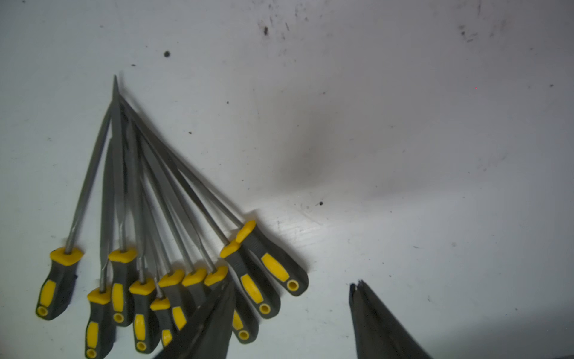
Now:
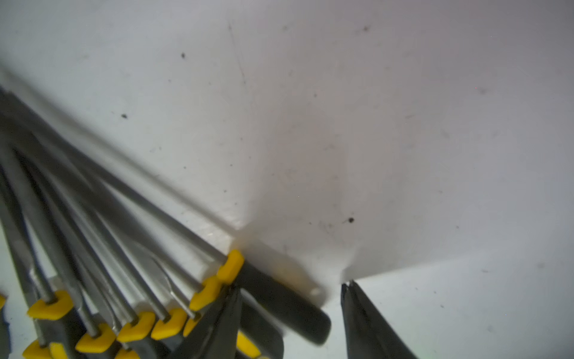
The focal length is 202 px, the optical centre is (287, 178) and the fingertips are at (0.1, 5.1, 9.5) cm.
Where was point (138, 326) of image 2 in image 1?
[173, 276]
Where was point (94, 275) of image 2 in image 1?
[151, 236]
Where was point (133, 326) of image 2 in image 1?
[169, 276]
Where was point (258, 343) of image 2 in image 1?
[262, 291]
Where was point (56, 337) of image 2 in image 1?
[120, 279]
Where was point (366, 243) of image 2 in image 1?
[332, 221]
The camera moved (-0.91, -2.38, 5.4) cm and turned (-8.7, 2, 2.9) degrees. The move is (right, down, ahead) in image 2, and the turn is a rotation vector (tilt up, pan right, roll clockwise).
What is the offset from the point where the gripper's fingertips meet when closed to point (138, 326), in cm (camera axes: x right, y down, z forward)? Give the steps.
In image 1: (173, 276)
Lens distortion: small
With the camera's turn undone = (173, 276) rotated by (8.7, -2, -2.9) degrees = (175, 247)
Parallax in y = 247 - 326 = -79 px
Pixels from centre = 247 - 178 = 69 px
Depth = (focal length · move down - pixels from centre · move ahead) / parallax = (202 · (-2.38) - 69 · 5.4) / (-79) = (-480.76 - 372.6) / (-79) = -853.36 / (-79) = 10.8 cm
Right of the camera ≈ -8.0 cm
Down from the camera ≈ 7.4 cm
From the fingertips = (right, down, depth) - fingertips = (-8.0, 7.4, 10.8) - (0.1, 5.1, 9.5) = (-8.1, 2.3, 1.3) cm
Would the fingertips close on that exact spot? no
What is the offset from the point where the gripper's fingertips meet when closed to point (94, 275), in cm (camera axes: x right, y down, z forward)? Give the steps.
In image 1: (151, 236)
Lens distortion: small
With the camera's turn undone = (151, 236) rotated by (8.7, -2, -2.9) degrees = (148, 212)
Parallax in y = 212 - 275 = -63 px
Pixels from centre = 212 - 178 = 34 px
Depth = (focal length · move down - pixels from centre · move ahead) / parallax = (202 · (-2.38) - 34 · 5.4) / (-63) = (-480.76 - 183.6) / (-63) = -664.36 / (-63) = 10.5 cm
Right of the camera ≈ -10.1 cm
Down from the camera ≈ 4.8 cm
From the fingertips = (right, down, depth) - fingertips = (-10.1, 4.8, 10.5) - (0.1, 5.1, 9.5) = (-10.2, -0.3, 1.0) cm
Would the fingertips close on that exact spot? no
